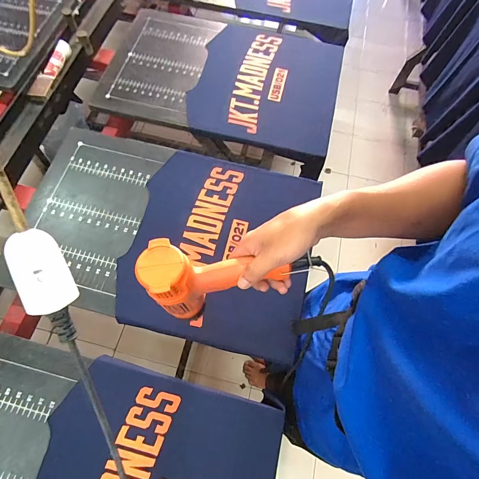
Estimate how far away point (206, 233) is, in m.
0.610
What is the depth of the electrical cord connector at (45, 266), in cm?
25.6
